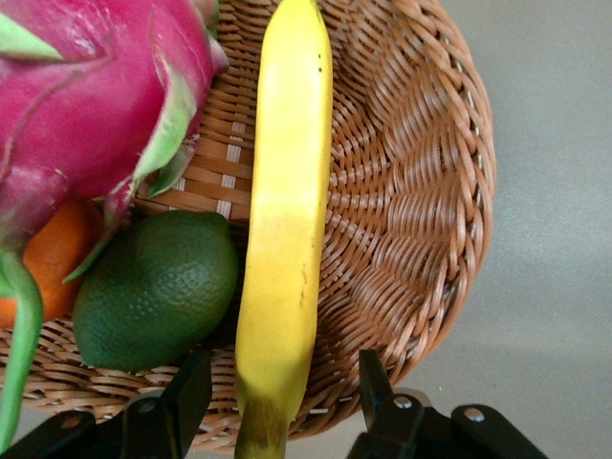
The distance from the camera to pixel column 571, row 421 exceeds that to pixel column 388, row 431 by 11.5 centimetres.
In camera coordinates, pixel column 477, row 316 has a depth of 21.3 centimetres.
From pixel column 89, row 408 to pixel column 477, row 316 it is 20.6 centimetres.
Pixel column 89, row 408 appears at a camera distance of 16.7 centimetres.
